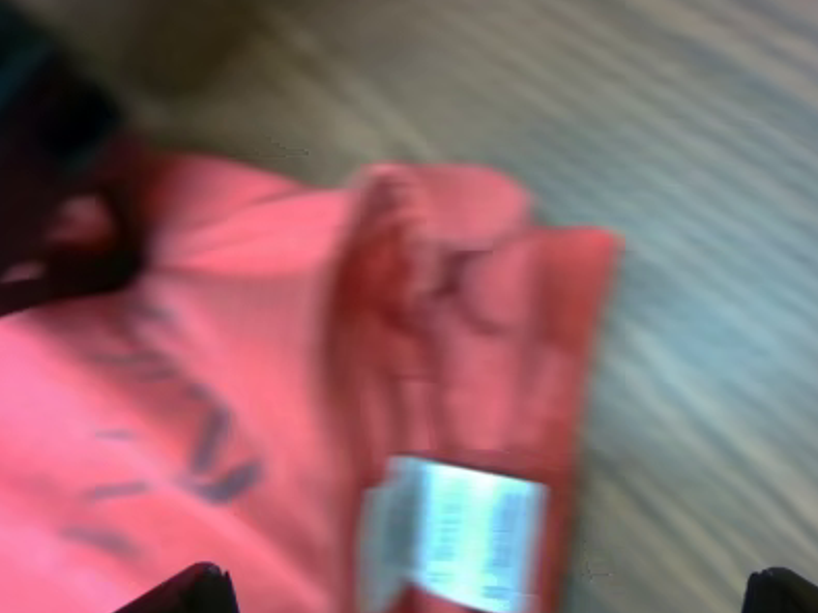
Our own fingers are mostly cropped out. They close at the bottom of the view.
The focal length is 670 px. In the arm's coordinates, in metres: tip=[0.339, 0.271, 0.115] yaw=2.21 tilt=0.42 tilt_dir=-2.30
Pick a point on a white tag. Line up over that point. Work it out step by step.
White tag: pixel (481, 510)
Going straight down, the gripper lands at: (520, 462)
Error right in the picture ≈ -0.010 m
Error up in the picture ≈ -0.012 m
Picture right, in the arm's axes = (cos(yaw), sin(yaw)) = (cos(2.21), sin(2.21)) = (-0.597, 0.803)
Picture up, in the arm's axes = (-sin(yaw), cos(yaw)) = (-0.803, -0.597)
Move = error right × picture right + error up × picture up = -0.010 × (-0.597, 0.803) + (-0.012) × (-0.803, -0.597) = (0.016, -0.001) m
Target = tip + move = (0.339, 0.271) + (0.016, -0.001) = (0.355, 0.270) m
Distance to move = √(0.016² + (-0.001)²) = 0.016 m
Already lined up (within 0.02 m)? 0.016 < 0.02, so yes
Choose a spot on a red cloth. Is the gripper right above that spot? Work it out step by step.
Red cloth: pixel (150, 429)
Going straight down, the gripper lands at: (520, 462)
Error right in the picture ≈ -0.102 m
Error up in the picture ≈ 0.011 m
Picture right, in the arm's axes = (cos(yaw), sin(yaw)) = (cos(2.21), sin(2.21)) = (-0.597, 0.803)
Picture up, in the arm's axes = (-sin(yaw), cos(yaw)) = (-0.803, -0.597)
Move = error right × picture right + error up × picture up = -0.102 × (-0.597, 0.803) + 0.011 × (-0.803, -0.597) = (0.052, -0.088) m
Target = tip + move = (0.339, 0.271) + (0.052, -0.088) = (0.391, 0.183) m
Distance to move = √(0.052² + (-0.088)²) = 0.102 m
Lined up (within 0.02 m)? 0.102 ≥ 0.02, so no
